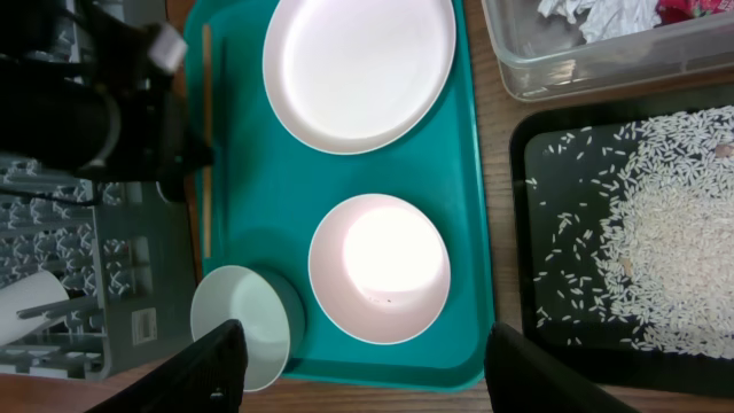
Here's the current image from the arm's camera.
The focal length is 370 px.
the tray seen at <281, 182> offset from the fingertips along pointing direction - 28.7 cm.
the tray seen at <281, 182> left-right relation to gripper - Left.
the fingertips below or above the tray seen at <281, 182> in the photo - Below.
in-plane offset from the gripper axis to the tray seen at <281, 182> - Left 8.7 cm; down 6.8 cm.
